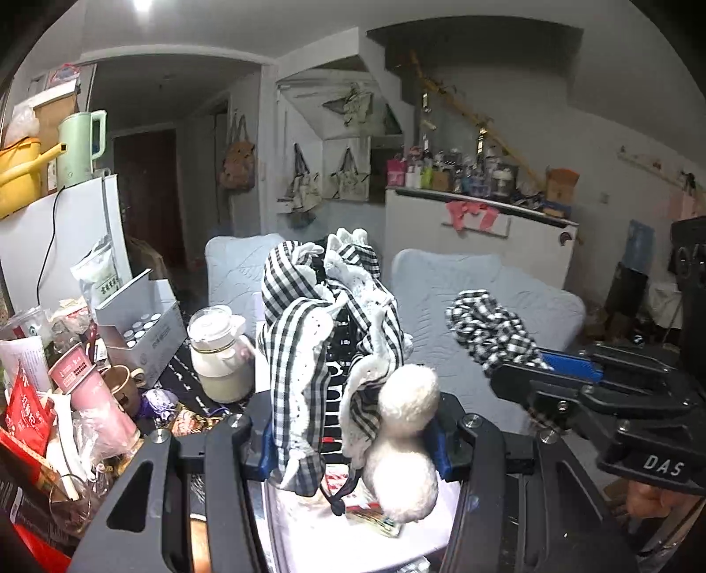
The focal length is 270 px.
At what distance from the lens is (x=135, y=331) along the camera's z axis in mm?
439

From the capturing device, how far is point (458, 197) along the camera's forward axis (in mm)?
1364

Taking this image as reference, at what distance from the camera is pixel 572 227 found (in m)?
1.023

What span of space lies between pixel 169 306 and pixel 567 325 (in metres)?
0.872

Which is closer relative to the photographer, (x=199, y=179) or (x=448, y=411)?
(x=448, y=411)

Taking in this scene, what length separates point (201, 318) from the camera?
0.377 m

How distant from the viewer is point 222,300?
28.60 inches

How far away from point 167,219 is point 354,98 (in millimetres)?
2758

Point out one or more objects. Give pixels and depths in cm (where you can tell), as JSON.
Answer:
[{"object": "white jar", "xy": [221, 357], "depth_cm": 37.4}, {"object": "pink cup", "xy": [99, 397]}]

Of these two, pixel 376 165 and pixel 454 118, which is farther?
pixel 376 165

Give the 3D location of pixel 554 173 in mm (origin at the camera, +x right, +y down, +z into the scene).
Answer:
(1098, -677, 1041)

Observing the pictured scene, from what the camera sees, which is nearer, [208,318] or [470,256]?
[208,318]

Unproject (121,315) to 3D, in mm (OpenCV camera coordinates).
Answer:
(-473, 36, 405)

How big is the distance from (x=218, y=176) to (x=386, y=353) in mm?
3121

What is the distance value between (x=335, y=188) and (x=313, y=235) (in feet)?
1.580

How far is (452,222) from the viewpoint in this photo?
1.381 metres

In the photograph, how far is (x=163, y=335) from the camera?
1.589ft

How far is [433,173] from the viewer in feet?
4.780
